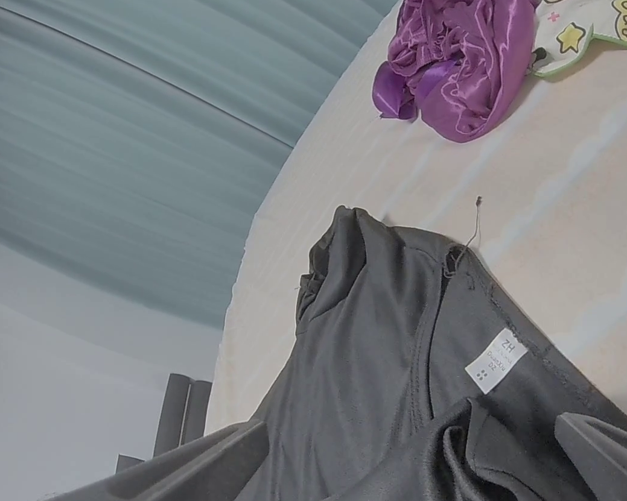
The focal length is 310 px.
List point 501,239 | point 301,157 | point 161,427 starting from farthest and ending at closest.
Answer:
point 161,427 > point 301,157 > point 501,239

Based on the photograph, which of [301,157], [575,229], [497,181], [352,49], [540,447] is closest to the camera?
[540,447]

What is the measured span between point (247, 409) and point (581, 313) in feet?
1.685

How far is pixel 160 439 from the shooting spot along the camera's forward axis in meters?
1.795

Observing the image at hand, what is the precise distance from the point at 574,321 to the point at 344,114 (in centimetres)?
72.6

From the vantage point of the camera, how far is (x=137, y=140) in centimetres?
167.3

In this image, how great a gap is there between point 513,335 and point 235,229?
6.468 feet

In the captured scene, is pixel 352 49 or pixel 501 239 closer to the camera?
pixel 501 239

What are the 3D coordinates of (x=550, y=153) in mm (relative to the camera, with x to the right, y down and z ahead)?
(141, -63, 151)

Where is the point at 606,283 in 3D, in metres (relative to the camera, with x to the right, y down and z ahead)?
(0.126, 0.013, 0.096)

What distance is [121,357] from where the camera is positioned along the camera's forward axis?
2.108m

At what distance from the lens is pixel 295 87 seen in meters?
1.471

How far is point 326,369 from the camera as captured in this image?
0.283 meters

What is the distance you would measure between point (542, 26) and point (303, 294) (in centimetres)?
35.7

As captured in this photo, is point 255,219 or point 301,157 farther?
point 255,219

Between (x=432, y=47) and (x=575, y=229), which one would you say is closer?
(x=575, y=229)

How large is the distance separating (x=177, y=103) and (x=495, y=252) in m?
1.777

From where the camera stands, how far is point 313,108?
59.78 inches

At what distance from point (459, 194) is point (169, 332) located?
101.78 inches

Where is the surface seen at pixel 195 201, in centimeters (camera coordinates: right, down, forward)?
(-71.2, -29.0, 189.9)

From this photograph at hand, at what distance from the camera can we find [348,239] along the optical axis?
30.1cm

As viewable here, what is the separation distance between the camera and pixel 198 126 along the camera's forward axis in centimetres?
162.1

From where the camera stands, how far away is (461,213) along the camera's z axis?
0.208 m
